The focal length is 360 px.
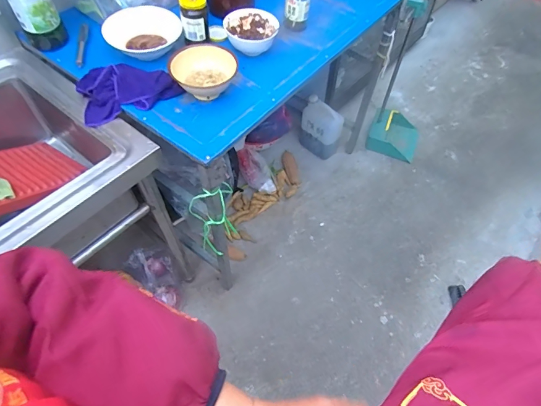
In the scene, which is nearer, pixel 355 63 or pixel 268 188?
pixel 268 188

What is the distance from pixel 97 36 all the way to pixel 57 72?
0.135 m

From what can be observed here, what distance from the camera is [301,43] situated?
1039mm

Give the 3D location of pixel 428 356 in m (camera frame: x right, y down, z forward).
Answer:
(0.130, 0.126, 0.283)

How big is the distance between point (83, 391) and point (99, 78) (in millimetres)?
815

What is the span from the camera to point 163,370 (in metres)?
0.249

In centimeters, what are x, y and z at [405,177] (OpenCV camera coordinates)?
(66.3, -12.4, 175.4)

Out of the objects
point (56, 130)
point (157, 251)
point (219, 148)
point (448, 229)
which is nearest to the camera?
point (219, 148)

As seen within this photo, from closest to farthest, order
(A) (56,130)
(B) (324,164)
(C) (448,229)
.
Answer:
(A) (56,130), (C) (448,229), (B) (324,164)

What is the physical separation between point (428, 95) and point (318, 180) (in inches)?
37.53

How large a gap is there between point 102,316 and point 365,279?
130.3 centimetres

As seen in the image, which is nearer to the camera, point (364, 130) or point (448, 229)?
point (448, 229)

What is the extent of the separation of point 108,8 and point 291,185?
3.147 ft

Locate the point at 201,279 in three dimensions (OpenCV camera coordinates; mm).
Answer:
(-272, 306, 1443)

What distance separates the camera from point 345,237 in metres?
1.570

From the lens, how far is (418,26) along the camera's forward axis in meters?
2.321

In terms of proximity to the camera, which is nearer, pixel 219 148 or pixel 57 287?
pixel 57 287

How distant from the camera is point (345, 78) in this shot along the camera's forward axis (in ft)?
6.420

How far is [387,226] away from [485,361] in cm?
139.5

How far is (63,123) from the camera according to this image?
1.092 m

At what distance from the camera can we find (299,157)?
1771 mm

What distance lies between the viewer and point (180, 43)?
0.971m

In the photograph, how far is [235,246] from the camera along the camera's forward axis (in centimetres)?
149.7
